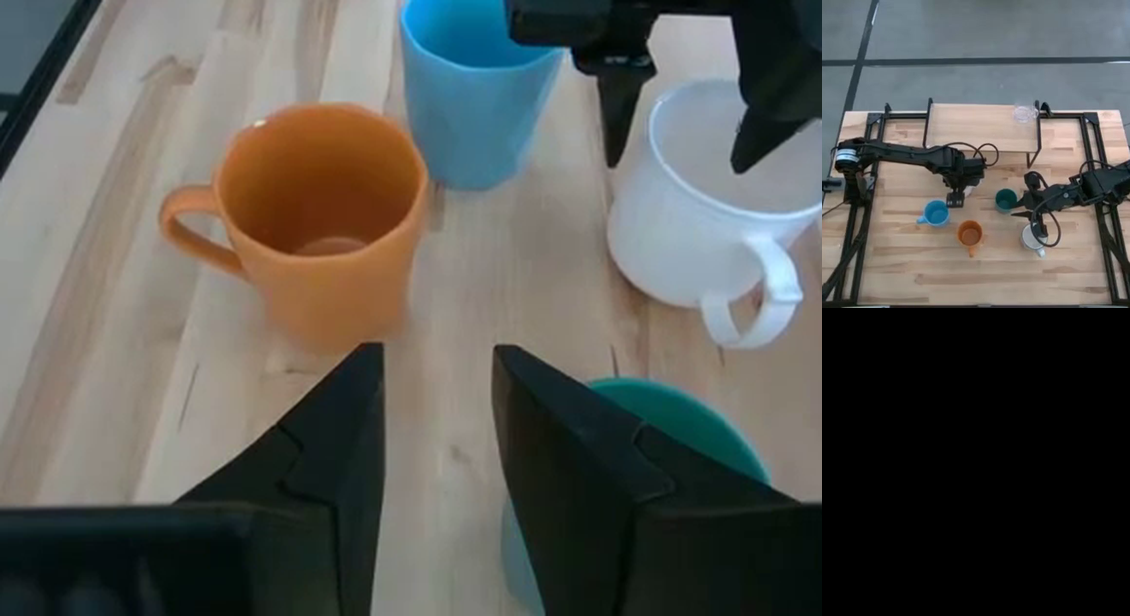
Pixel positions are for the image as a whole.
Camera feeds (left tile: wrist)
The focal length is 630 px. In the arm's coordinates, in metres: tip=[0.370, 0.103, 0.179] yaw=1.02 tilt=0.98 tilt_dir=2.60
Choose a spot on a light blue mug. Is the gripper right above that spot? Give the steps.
Light blue mug: pixel (480, 71)
Spot straight below the gripper: (431, 574)
Gap right in the image ≈ 0.028 m
Gap up in the image ≈ 0.199 m
Image right, in the arm's axes = (cos(yaw), sin(yaw)) = (cos(1.02), sin(1.02)) = (0.523, 0.852)
Image up, in the arm's axes = (-sin(yaw), cos(yaw)) = (-0.852, 0.523)
Move = gap right × image right + gap up × image up = 0.028 × (0.523, 0.852) + 0.199 × (-0.852, 0.523) = (-0.155, 0.128) m
New position = tip + move = (0.370, 0.103) + (-0.155, 0.128) = (0.215, 0.231) m
Distance to move = √((-0.155)² + 0.128²) = 0.201 m
Lined up (within 0.02 m)? 0.201 ≥ 0.02, so no
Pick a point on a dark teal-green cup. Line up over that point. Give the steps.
Dark teal-green cup: pixel (686, 420)
Spot straight below the gripper: (431, 574)
Gap right in the image ≈ 0.081 m
Gap up in the image ≈ 0.029 m
Image right, in the arm's axes = (cos(yaw), sin(yaw)) = (cos(1.02), sin(1.02)) = (0.523, 0.852)
Image up, in the arm's axes = (-sin(yaw), cos(yaw)) = (-0.852, 0.523)
Move = gap right × image right + gap up × image up = 0.081 × (0.523, 0.852) + 0.029 × (-0.852, 0.523) = (0.018, 0.084) m
New position = tip + move = (0.370, 0.103) + (0.018, 0.084) = (0.388, 0.187) m
Distance to move = √(0.018² + 0.084²) = 0.086 m
Lined up before the move (within 0.02 m)? 0.086 ≥ 0.02, so no
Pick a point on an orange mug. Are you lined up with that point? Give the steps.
Orange mug: pixel (322, 215)
Spot straight below the gripper: (431, 574)
Gap right in the image ≈ -0.050 m
Gap up in the image ≈ 0.158 m
Image right, in the arm's axes = (cos(yaw), sin(yaw)) = (cos(1.02), sin(1.02)) = (0.523, 0.852)
Image up, in the arm's axes = (-sin(yaw), cos(yaw)) = (-0.852, 0.523)
Move = gap right × image right + gap up × image up = -0.050 × (0.523, 0.852) + 0.158 × (-0.852, 0.523) = (-0.161, 0.040) m
New position = tip + move = (0.370, 0.103) + (-0.161, 0.040) = (0.209, 0.143) m
Distance to move = √((-0.161)² + 0.040²) = 0.166 m
Lined up (within 0.02 m)? 0.166 ≥ 0.02, so no
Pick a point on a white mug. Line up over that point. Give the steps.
White mug: pixel (723, 207)
Spot straight below the gripper: (431, 574)
Gap right in the image ≈ 0.117 m
Gap up in the image ≈ 0.114 m
Image right, in the arm's axes = (cos(yaw), sin(yaw)) = (cos(1.02), sin(1.02)) = (0.523, 0.852)
Image up, in the arm's axes = (-sin(yaw), cos(yaw)) = (-0.852, 0.523)
Move = gap right × image right + gap up × image up = 0.117 × (0.523, 0.852) + 0.114 × (-0.852, 0.523) = (-0.036, 0.159) m
New position = tip + move = (0.370, 0.103) + (-0.036, 0.159) = (0.334, 0.262) m
Distance to move = √((-0.036)² + 0.159²) = 0.163 m
Lined up before the move (within 0.02 m)? 0.163 ≥ 0.02, so no
